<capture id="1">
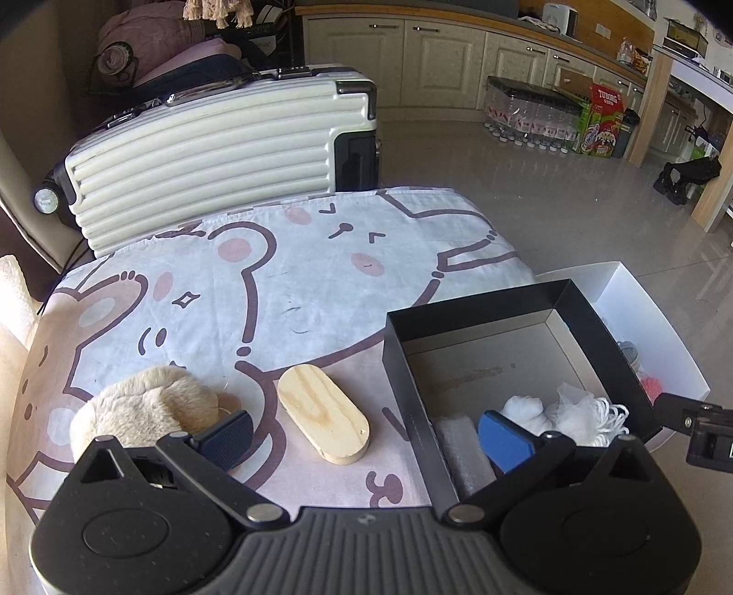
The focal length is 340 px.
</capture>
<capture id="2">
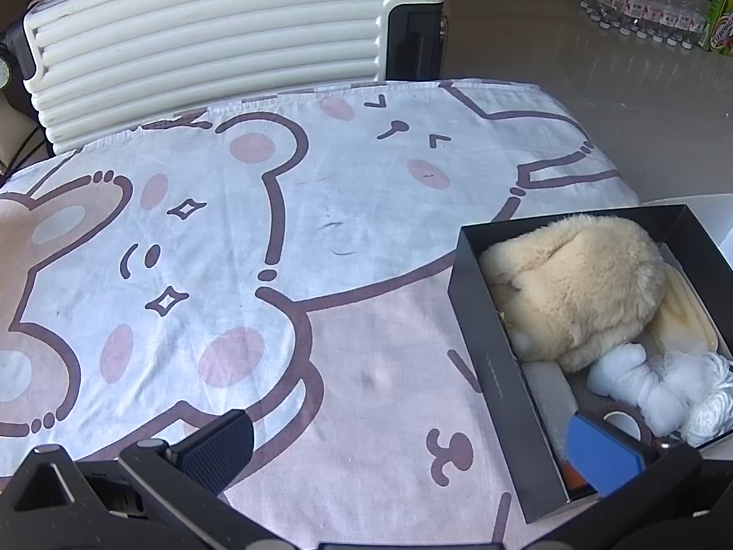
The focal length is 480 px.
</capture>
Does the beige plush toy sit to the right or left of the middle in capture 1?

left

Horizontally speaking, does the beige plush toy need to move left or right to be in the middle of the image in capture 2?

left

